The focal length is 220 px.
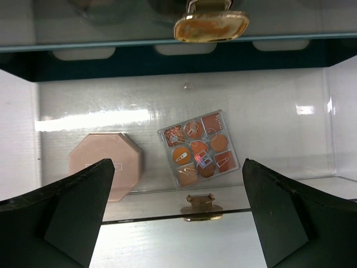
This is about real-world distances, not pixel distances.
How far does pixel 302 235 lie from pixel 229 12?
0.329 ft

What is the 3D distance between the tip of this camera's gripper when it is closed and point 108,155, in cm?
7.8

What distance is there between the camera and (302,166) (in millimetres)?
242

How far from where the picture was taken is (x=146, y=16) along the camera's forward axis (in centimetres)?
14.7

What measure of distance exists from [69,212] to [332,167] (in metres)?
0.268

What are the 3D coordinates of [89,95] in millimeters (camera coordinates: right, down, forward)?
(-91, -40, 230)

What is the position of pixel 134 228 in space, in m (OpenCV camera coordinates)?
(-0.044, 0.100, 0.228)

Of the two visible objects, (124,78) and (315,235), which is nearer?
(315,235)

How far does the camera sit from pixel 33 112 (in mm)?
226

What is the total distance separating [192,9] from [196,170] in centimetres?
15.8

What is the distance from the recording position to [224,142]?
229mm

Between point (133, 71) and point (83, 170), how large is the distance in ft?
0.465

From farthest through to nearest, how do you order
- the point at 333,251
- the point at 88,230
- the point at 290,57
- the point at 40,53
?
the point at 290,57 → the point at 40,53 → the point at 88,230 → the point at 333,251

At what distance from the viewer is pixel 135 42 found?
0.491 feet

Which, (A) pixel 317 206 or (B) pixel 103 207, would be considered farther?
(B) pixel 103 207

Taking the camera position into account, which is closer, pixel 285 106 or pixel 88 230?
pixel 88 230

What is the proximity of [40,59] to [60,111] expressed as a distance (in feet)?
0.180

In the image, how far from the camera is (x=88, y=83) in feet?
0.756

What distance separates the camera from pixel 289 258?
0.086 meters

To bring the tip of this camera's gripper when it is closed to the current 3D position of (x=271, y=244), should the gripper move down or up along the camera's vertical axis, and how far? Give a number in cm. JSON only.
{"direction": "down", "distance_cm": 3.2}

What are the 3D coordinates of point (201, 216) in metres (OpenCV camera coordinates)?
(0.020, 0.067, 0.177)

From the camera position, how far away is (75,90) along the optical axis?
229 millimetres

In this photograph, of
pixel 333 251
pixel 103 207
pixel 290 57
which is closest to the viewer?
pixel 333 251

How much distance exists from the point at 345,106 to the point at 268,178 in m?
0.212

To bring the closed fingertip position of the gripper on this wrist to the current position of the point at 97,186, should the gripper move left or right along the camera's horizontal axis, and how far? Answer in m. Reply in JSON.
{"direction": "left", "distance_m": 0.045}

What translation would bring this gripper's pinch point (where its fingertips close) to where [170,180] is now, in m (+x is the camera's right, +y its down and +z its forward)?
(-0.006, 0.029, 0.083)

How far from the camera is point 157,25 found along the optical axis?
5.80 inches
